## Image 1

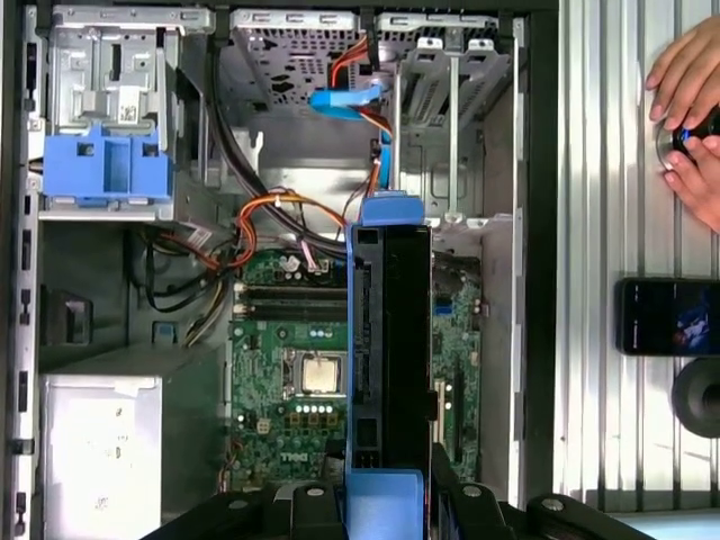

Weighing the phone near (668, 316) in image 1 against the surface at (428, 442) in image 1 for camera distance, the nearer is the surface at (428, 442) in image 1.
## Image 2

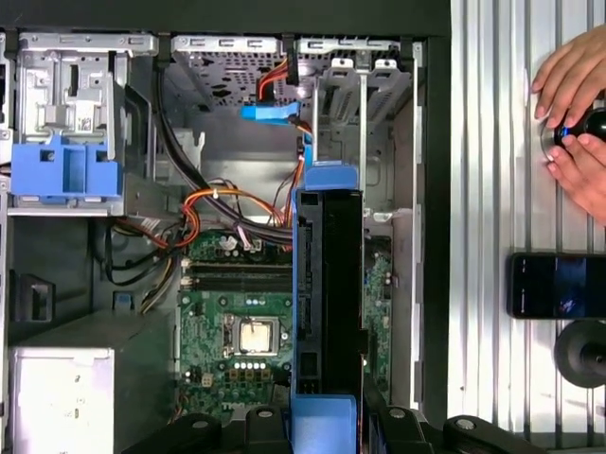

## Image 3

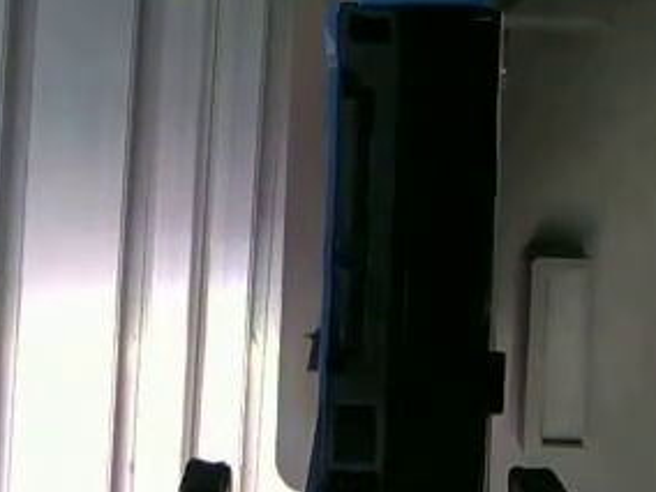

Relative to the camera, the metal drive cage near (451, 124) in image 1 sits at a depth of 12.0 inches.
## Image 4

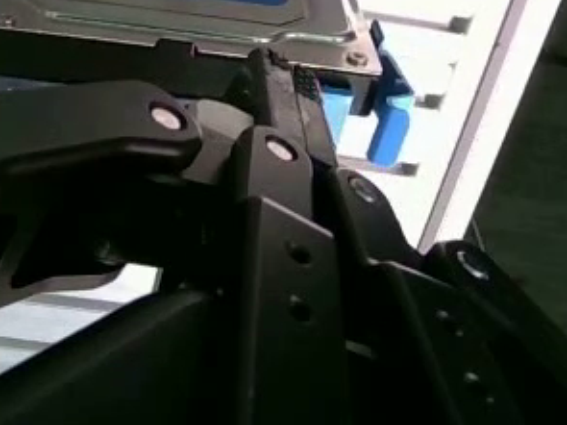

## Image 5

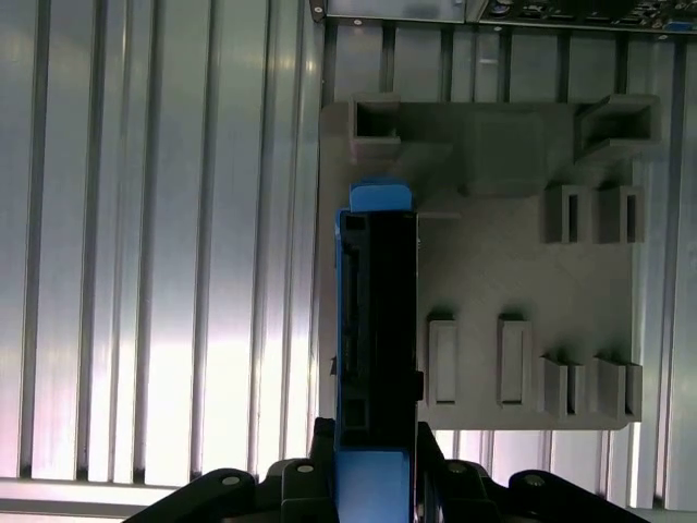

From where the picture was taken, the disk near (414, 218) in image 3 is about 4.8 inches away.
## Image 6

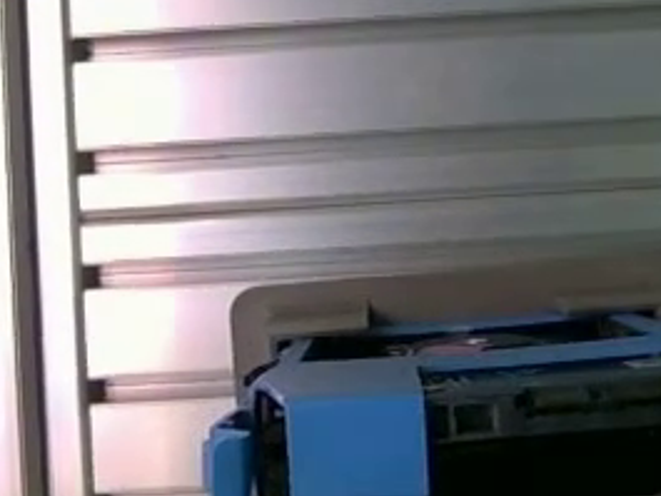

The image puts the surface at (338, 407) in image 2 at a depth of 4.7 inches.
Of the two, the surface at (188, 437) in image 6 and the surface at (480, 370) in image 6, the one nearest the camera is the surface at (480, 370) in image 6.
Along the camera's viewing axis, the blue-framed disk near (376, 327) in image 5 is 5.0 inches out.
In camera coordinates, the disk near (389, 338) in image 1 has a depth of 5.0 inches.
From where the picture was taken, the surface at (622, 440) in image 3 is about 10.9 inches away.
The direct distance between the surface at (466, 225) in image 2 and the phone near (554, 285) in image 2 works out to 4.9 inches.
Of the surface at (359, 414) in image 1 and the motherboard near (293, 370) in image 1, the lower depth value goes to the surface at (359, 414) in image 1.
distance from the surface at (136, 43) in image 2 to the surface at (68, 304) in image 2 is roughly 10.7 inches
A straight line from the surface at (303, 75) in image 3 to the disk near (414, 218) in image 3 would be 6.2 inches long.
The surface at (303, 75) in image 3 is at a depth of 10.6 inches.
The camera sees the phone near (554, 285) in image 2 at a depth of 17.5 inches.
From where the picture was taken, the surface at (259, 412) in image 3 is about 11.3 inches away.
